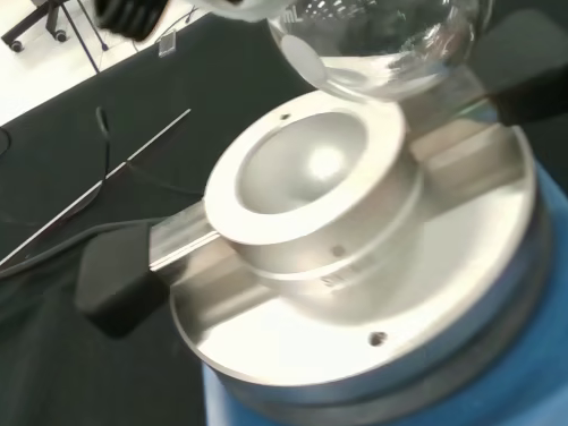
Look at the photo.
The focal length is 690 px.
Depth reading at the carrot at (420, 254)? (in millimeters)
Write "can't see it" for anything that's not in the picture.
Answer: can't see it
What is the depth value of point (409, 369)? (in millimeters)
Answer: About 205 mm.
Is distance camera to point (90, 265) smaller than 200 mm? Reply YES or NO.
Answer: NO.
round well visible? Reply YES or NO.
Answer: YES.
